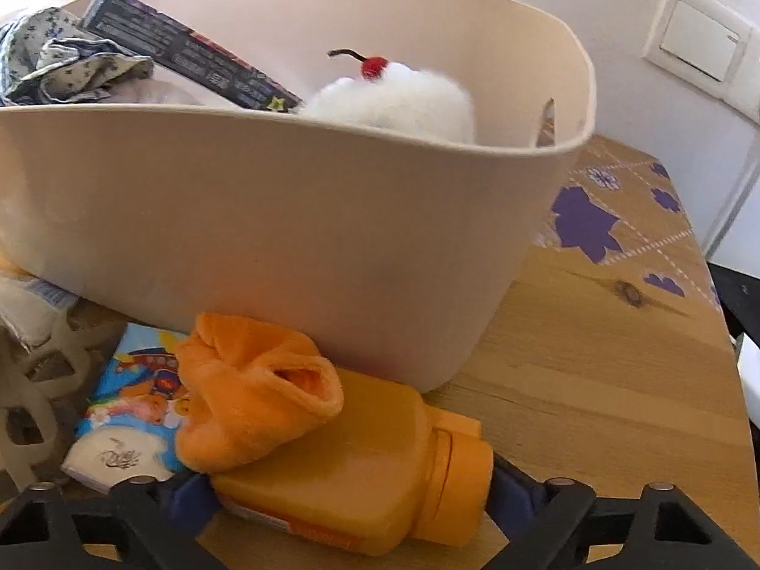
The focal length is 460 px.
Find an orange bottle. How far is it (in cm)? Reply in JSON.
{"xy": [396, 467], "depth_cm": 10.7}
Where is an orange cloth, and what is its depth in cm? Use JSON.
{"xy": [261, 385], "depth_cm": 10.7}
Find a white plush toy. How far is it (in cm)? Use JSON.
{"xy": [393, 96], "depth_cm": 11.0}
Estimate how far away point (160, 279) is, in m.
0.137
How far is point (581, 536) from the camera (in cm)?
7.6
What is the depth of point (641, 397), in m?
0.183
